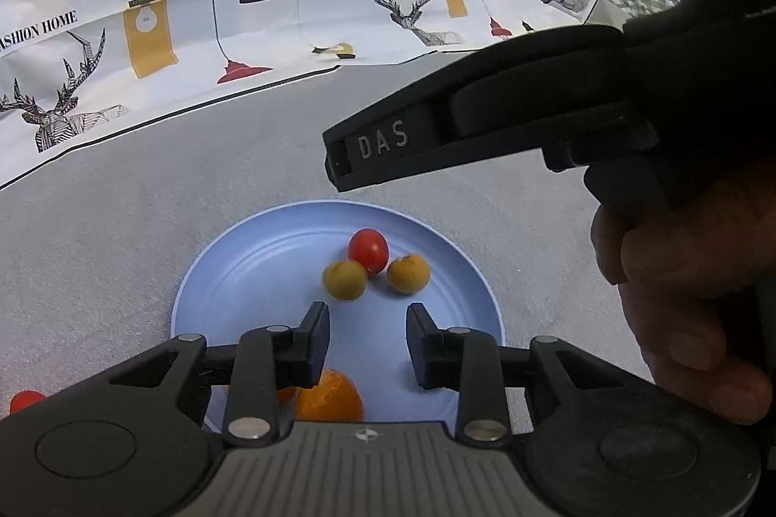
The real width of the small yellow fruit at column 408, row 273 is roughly 0.028 meters.
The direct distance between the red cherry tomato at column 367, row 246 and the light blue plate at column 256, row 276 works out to 0.078 meters.
